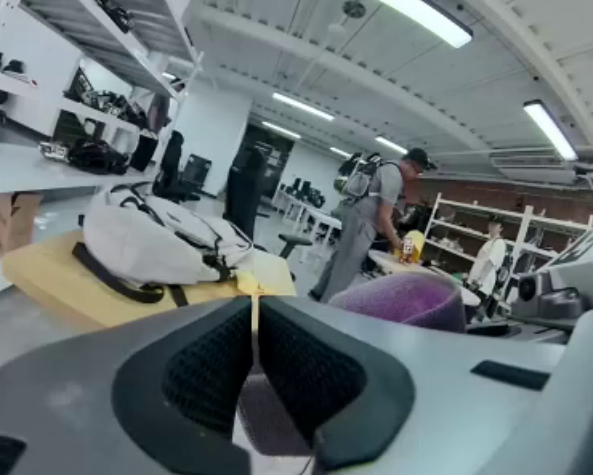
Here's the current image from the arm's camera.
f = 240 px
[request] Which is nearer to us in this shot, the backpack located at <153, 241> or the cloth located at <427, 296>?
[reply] the cloth
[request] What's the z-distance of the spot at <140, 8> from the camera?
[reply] 0.991 m
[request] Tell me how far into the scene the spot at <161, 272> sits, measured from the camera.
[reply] 0.444 m
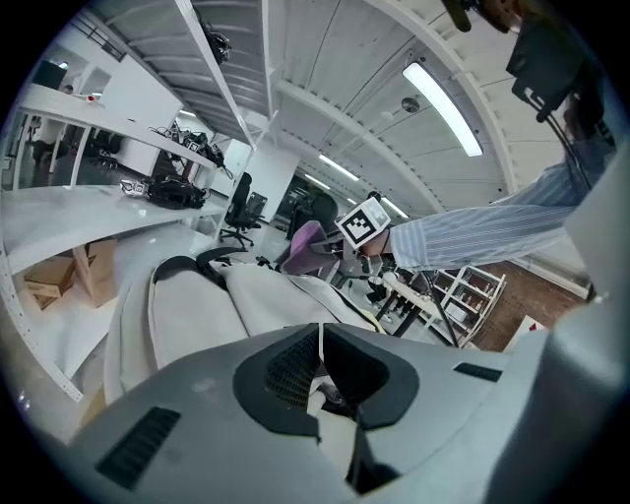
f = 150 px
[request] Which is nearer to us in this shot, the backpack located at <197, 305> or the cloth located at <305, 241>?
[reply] the backpack
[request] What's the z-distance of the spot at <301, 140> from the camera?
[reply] 3.706 m
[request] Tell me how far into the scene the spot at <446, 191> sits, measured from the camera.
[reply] 2.494 m
